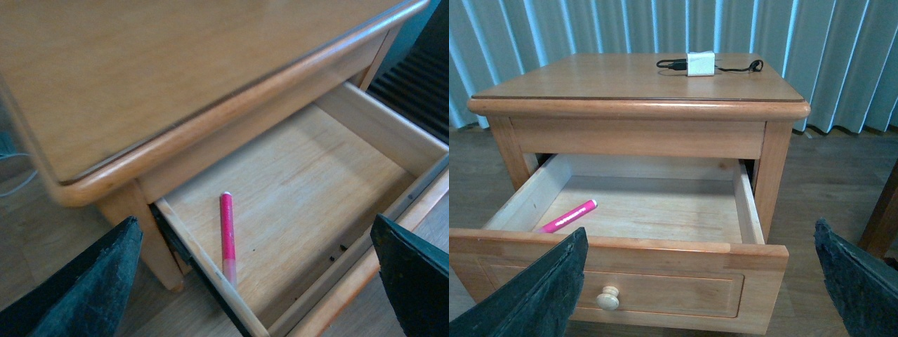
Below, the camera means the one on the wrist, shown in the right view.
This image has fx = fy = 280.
The pink marker seen at <568, 216> is on the left or the right of the end effector? Left.
The pulled-out wooden drawer seen at <660, 248> is on the left or the right of the end effector? Left.
How much reach is still needed along the approach axis to get level with the pulled-out wooden drawer seen at <660, 248>, in centimetres? 12.3cm.
Camera frame question: should the TCP go up or down to point at the pulled-out wooden drawer seen at <660, 248>? Down.
